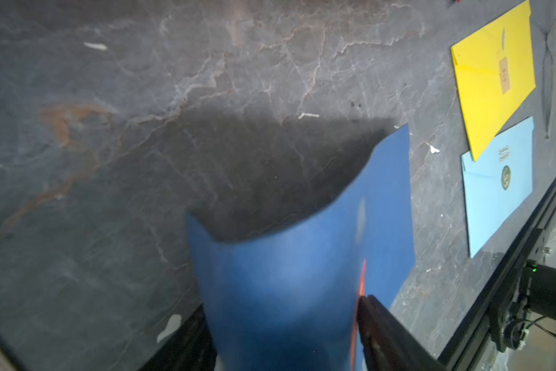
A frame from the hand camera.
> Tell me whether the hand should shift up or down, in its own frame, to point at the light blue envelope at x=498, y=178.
Down
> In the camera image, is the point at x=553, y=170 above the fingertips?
Yes
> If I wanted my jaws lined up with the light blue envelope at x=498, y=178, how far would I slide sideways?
Right by 27.1 centimetres
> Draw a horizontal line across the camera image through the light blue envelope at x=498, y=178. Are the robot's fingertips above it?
No
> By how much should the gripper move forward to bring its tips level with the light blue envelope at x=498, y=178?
18.1 centimetres
